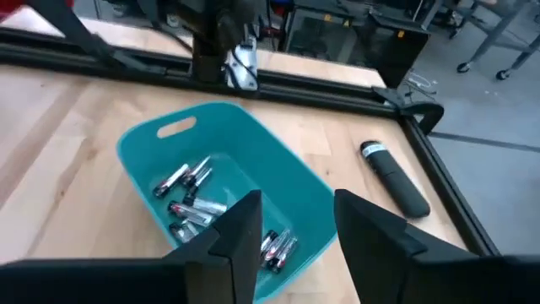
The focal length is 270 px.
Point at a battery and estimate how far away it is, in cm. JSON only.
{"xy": [162, 189], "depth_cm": 30.3}
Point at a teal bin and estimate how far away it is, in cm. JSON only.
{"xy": [254, 163], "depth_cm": 33.4}
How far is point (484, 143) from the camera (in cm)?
226.6
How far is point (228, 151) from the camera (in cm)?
35.8
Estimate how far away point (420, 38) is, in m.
2.112
